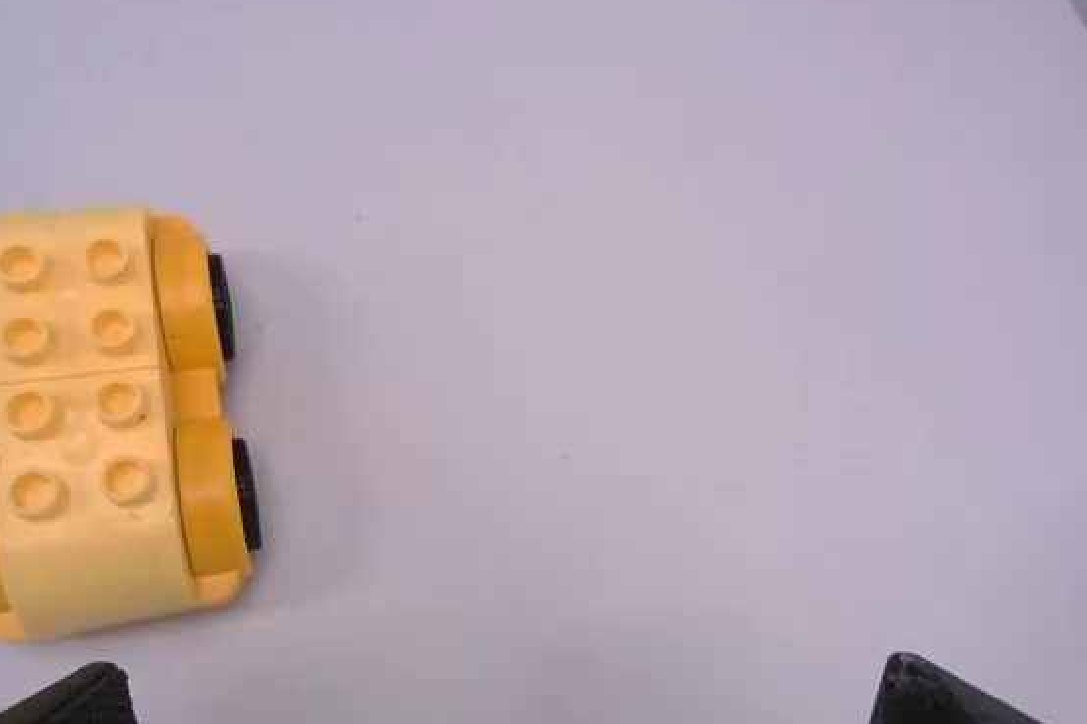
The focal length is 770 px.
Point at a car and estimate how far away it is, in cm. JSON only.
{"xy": [89, 434], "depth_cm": 15.0}
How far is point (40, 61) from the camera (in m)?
0.215
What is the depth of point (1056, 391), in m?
0.268
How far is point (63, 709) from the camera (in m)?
0.081
